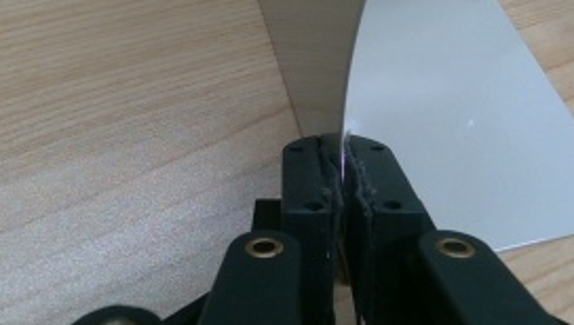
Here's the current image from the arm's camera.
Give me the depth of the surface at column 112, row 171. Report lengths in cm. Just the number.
11.2
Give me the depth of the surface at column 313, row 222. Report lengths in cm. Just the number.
7.5
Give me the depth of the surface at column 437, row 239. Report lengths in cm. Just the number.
7.2
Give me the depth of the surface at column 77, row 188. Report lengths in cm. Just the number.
10.9
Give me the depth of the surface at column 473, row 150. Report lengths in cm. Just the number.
12.8
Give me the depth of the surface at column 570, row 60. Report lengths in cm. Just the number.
15.5
